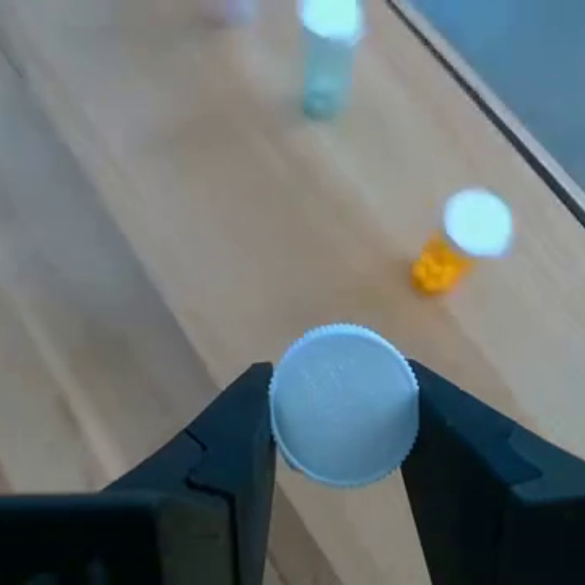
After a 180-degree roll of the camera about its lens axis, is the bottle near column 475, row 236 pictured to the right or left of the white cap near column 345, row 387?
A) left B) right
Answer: A
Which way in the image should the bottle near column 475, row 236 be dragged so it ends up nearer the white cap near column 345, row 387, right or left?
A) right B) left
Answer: B
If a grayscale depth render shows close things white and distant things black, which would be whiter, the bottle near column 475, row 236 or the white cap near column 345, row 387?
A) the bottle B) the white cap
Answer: B
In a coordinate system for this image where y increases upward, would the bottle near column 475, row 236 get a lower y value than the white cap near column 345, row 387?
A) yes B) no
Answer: B
